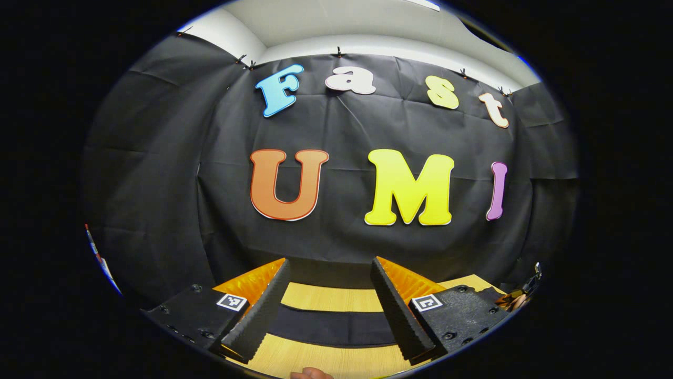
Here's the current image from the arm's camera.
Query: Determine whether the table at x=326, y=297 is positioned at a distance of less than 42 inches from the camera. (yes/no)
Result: Yes.
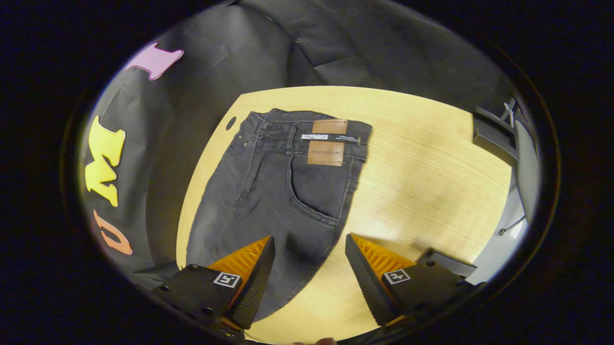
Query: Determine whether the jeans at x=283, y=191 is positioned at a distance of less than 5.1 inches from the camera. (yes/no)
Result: No.
